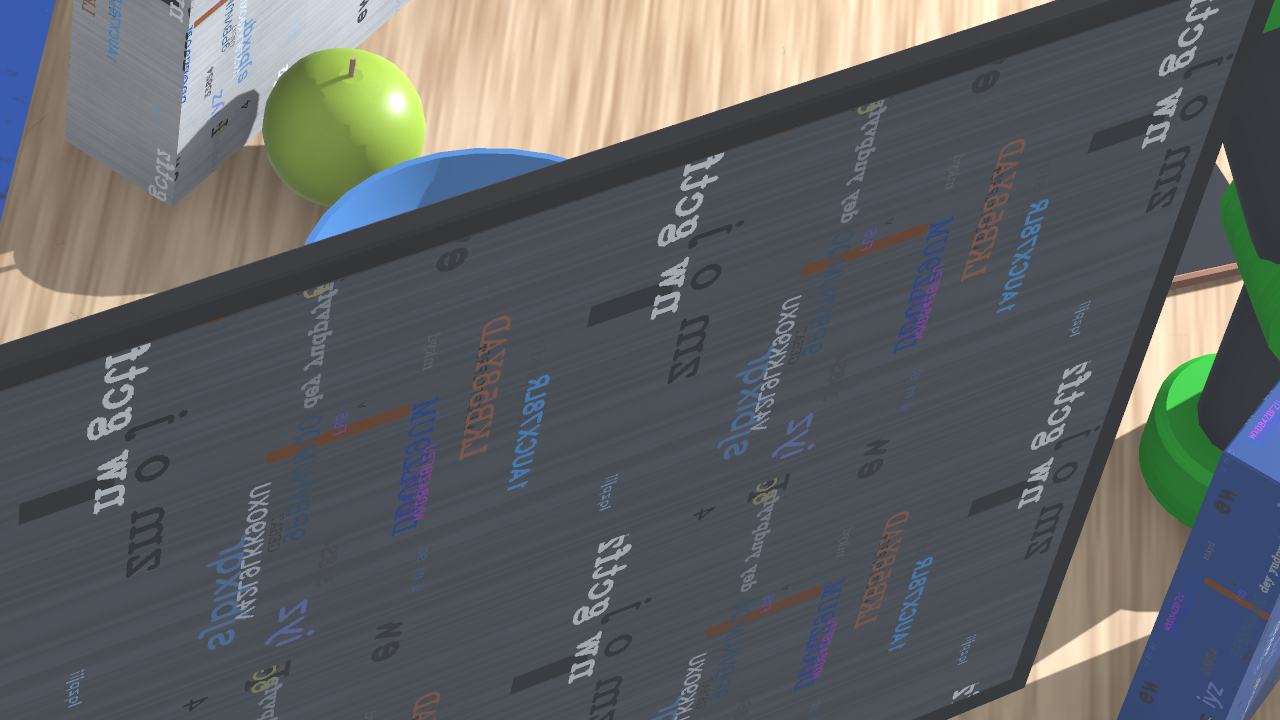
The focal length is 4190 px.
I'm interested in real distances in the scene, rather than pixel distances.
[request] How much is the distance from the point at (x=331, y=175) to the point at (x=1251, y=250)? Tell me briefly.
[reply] Somewhere around 0.4 meters.
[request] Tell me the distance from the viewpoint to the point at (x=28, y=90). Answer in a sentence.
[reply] The camera is 2.7 meters from the point at (x=28, y=90).
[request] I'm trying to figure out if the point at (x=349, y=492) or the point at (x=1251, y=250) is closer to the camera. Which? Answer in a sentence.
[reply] That would be the point at (x=349, y=492).
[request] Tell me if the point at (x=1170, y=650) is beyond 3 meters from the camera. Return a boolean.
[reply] False
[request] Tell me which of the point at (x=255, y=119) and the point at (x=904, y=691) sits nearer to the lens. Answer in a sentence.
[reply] Pretty sure it's the point at (x=904, y=691).
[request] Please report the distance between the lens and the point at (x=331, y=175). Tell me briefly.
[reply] Looks like 1.7 meters.
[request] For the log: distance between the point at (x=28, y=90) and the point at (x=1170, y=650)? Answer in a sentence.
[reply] It comes to 1.3 meters.
